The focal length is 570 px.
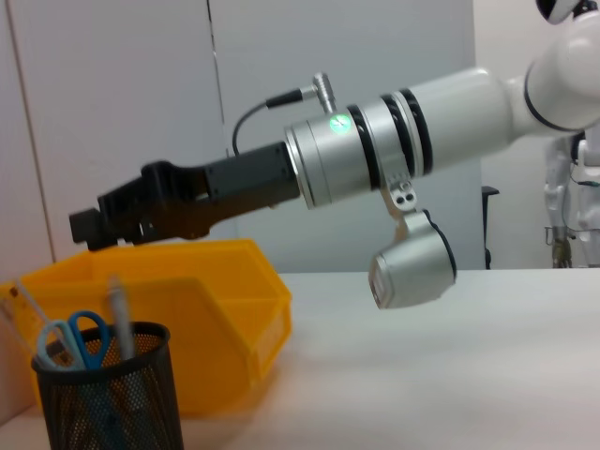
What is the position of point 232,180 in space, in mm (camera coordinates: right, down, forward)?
(-40, -30, 369)

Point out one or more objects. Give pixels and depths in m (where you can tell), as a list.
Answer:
- pen [116, 310]: 0.390 m
- bin [220, 320]: 0.435 m
- mesh cup [103, 390]

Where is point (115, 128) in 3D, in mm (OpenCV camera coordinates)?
(-204, -114, 662)

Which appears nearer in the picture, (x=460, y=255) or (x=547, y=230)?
(x=460, y=255)

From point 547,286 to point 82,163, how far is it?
1.806ft

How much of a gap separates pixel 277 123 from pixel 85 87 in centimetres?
34.9

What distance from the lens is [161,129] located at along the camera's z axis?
0.75m

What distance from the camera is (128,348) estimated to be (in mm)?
382

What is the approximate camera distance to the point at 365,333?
605mm

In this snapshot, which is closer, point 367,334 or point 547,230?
point 367,334

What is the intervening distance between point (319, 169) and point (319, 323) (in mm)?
325

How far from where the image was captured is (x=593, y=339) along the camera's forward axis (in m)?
0.53

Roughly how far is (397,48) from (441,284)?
595 millimetres

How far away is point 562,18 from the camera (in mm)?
1877

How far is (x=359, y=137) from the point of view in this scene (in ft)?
1.19

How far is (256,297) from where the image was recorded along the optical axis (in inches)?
22.19

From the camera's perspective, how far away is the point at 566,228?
2198 millimetres
